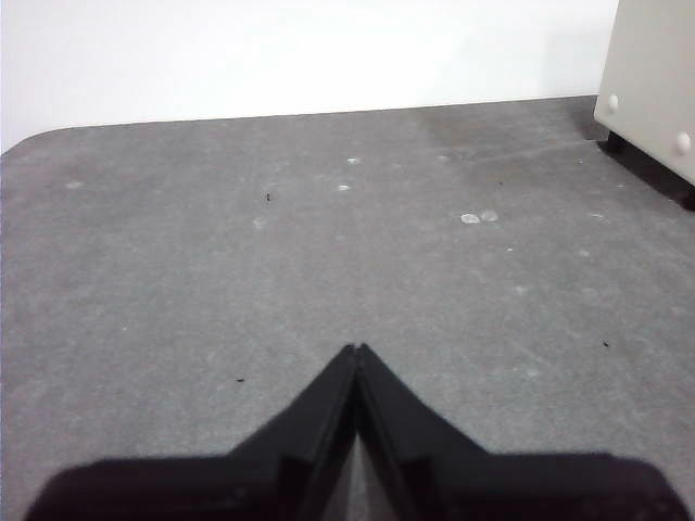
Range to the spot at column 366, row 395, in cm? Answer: 10.1 cm, roughly.
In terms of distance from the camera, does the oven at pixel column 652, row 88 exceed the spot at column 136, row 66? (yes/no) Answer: No
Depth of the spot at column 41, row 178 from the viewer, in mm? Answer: It's 539 mm away.
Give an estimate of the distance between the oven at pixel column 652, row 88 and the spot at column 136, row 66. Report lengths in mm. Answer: Somewhere around 602 mm.
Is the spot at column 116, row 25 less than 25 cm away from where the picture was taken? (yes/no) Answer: No
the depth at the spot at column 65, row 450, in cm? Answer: The depth is 24.8 cm.
